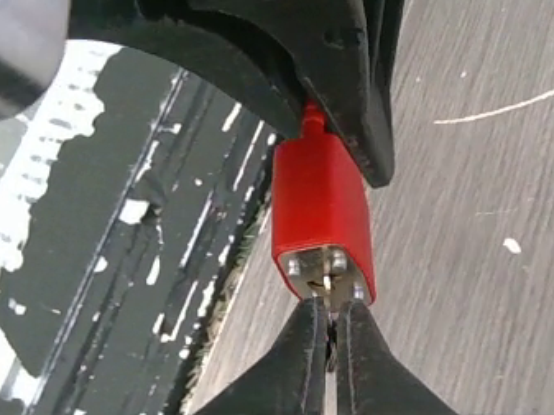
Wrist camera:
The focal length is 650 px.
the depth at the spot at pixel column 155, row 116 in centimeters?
34.3 cm
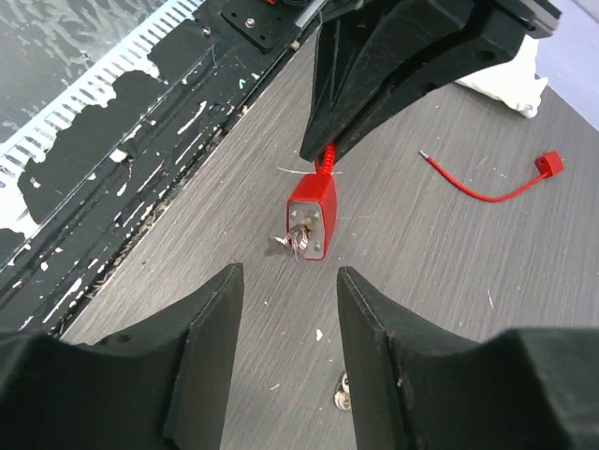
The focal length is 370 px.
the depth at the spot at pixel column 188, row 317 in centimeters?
9.1 cm
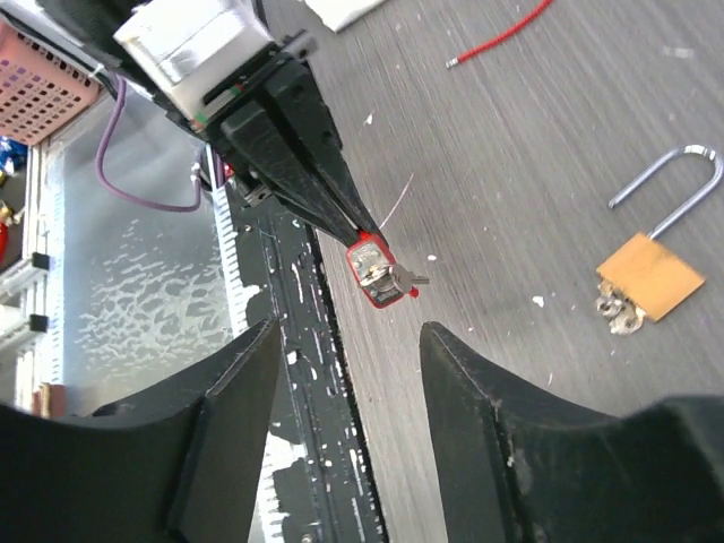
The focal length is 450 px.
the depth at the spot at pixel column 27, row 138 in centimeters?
87.1 cm
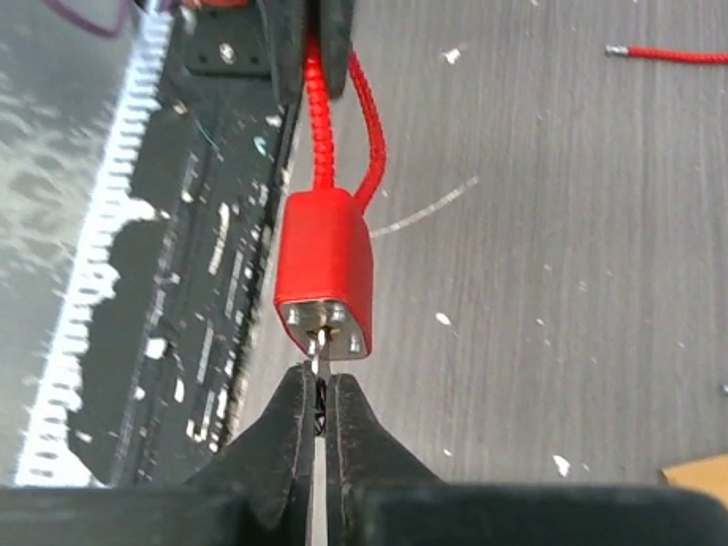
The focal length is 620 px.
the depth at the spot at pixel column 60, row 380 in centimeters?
39.2 cm
